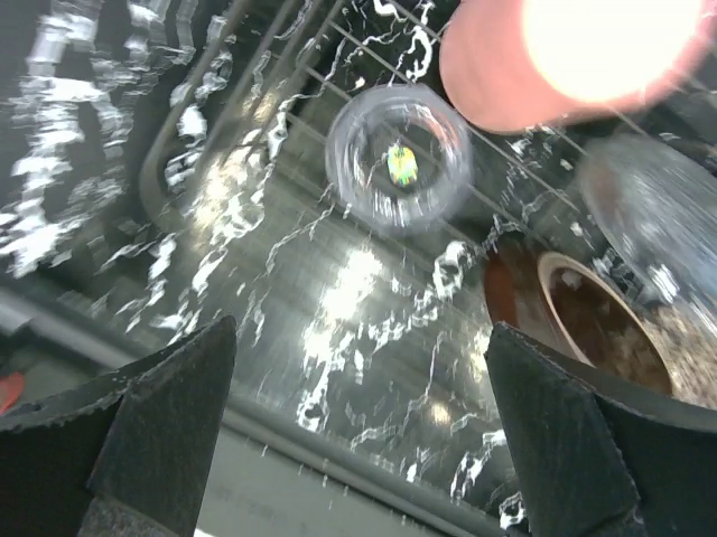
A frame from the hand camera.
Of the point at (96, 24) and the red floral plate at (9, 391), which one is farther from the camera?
The red floral plate at (9, 391), it's more distant.

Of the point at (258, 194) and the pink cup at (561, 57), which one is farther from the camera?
The point at (258, 194), it's more distant.

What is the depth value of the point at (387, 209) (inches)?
Around 8.3 in.

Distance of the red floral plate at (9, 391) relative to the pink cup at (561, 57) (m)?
Roughly 0.466 m in a straight line.

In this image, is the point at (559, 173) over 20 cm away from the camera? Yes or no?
yes

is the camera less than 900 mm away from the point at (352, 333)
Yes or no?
yes

